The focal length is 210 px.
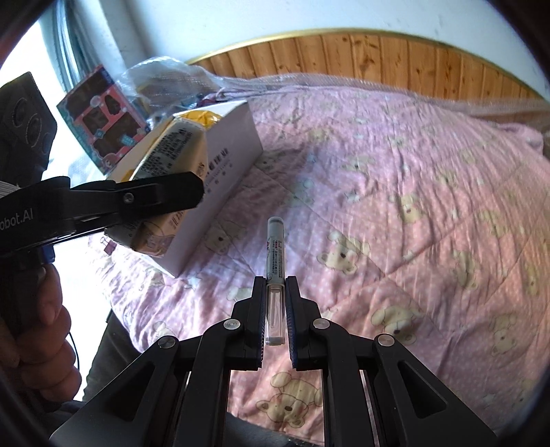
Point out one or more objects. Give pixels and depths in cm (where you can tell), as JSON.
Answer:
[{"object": "white marker pen", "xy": [275, 261], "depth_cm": 12.2}, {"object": "plastic bag", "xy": [165, 79], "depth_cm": 68.4}, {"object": "tissue pack", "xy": [165, 165], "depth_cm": 9.5}, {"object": "box", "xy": [227, 148], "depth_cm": 32.2}, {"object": "toy package", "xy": [103, 117]}]

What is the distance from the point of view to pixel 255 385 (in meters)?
0.17

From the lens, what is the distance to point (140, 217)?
0.259 ft

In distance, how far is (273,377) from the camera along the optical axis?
0.17 metres

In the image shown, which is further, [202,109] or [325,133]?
[325,133]

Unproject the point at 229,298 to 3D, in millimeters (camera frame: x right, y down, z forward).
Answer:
(-53, 87, 248)

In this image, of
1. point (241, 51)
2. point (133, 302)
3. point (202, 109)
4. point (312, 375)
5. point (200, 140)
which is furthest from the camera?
point (241, 51)

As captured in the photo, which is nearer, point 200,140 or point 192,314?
point 200,140

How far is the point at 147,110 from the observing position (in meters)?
0.79

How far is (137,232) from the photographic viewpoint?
8.5 cm

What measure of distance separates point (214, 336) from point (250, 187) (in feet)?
1.02

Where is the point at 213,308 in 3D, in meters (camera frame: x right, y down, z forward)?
(-0.072, 0.100, 0.241)

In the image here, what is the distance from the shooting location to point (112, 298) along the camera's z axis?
0.904 feet

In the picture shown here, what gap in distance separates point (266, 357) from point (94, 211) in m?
0.20

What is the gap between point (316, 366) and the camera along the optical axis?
0.213 feet

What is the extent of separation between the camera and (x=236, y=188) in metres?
0.37

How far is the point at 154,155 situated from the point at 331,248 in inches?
8.69

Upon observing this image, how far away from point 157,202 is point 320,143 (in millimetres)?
389
